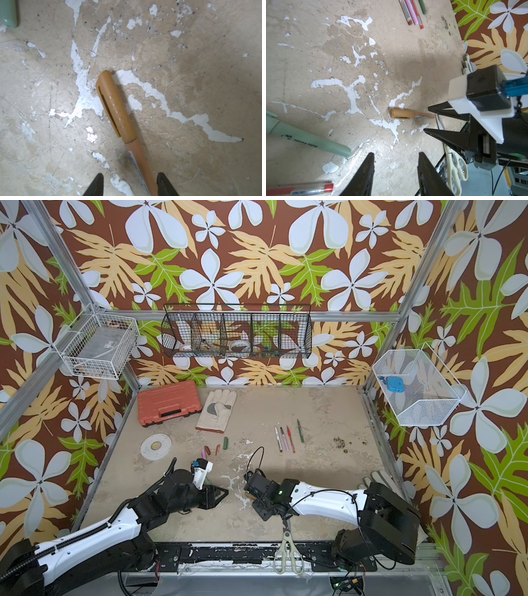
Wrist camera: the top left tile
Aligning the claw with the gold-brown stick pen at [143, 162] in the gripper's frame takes 1 cm right and 0 cm up.
